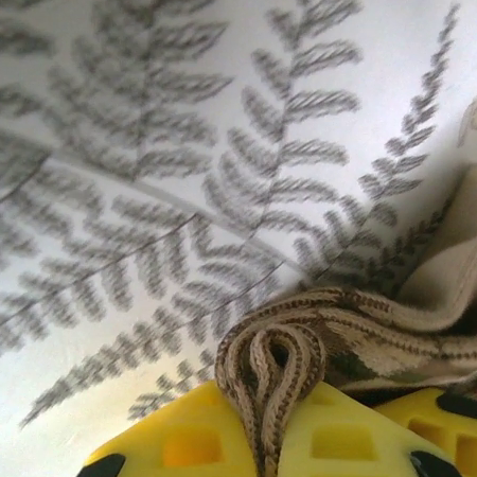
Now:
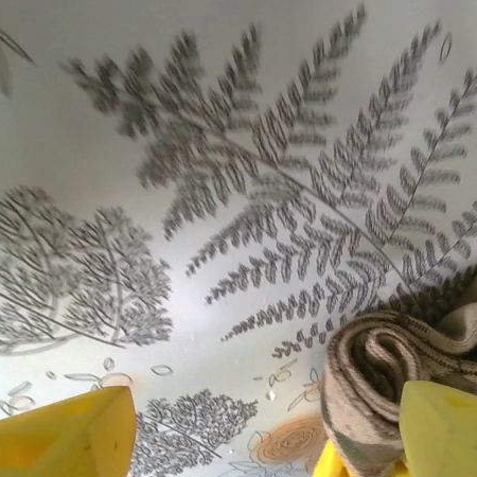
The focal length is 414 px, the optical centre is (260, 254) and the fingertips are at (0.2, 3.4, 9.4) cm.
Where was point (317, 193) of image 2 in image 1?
[81, 159]
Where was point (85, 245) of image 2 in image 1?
out of view
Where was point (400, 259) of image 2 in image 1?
[289, 247]
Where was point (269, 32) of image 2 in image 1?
out of view
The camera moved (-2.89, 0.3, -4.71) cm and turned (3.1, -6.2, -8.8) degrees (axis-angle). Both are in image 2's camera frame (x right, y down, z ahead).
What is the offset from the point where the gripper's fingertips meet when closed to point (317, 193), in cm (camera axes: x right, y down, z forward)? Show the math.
Match in image 1: (81, 159)
Lens distortion: small
With the camera's turn undone = (81, 159) rotated by (-3.1, 6.2, 8.8) degrees = (148, 164)
Parallax in x = 148 - 317 = -169 px
Pixels from centre = 148 - 260 = -112 px
Depth = (focal length × move right - pixels from centre × move ahead) / parallax = (414 × (-2.89) - (-112) × (-4.71)) / (-169) = (-1196.46 - 527.52) / (-169) = -1723.98 / (-169) = 10.2 cm
Right of the camera = (x - centre x) × depth / focal length = (317 - 260) × 10.2 / 414 = 1.4 cm
Down from the camera = (y - centre y) × depth / focal length = (193 - 254) × 10.2 / 414 = -1.5 cm
From the fingertips = (right, down, depth) - fingertips = (1.4, -1.5, 10.2) - (0.2, 3.4, 9.4) = (1.2, -4.9, 0.8) cm
Between the fingers? no
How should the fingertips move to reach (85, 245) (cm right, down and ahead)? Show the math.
Match in image 1: out of view, so can't triangulate
Estimated depth ≈ 9.1 cm
Right of the camera = (x - centre x) × depth / focal length = (85 - 260) × 9.1 / 414 = -3.8 cm
Down from the camera = (y - centre y) × depth / focal length = (245 - 254) × 9.1 / 414 = -0.2 cm
From the fingertips = (right, down, depth) - fingertips = (-3.8, -0.2, 9.1) - (0.2, 3.4, 9.4) = (-4.0, -3.6, -0.3) cm
Between the fingers? no
